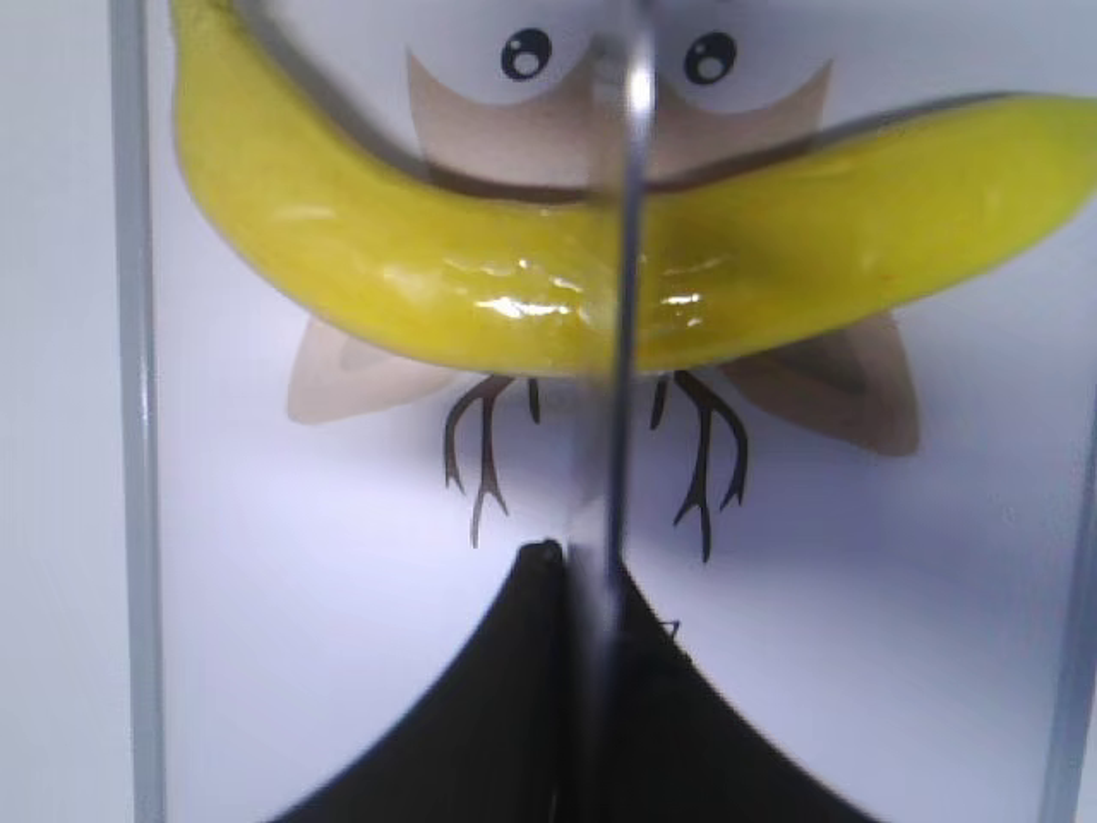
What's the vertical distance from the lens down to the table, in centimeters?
18.7 centimeters
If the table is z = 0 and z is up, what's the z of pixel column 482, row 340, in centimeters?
3.5 centimeters
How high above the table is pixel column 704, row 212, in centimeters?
2.9 centimeters
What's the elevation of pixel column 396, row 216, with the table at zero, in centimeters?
3.3 centimeters
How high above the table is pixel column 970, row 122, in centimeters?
2.4 centimeters
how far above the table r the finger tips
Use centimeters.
7.4 centimeters
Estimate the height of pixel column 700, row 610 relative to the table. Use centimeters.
0.0 centimeters
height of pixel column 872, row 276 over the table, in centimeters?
3.2 centimeters
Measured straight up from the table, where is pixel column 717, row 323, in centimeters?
3.3 centimeters
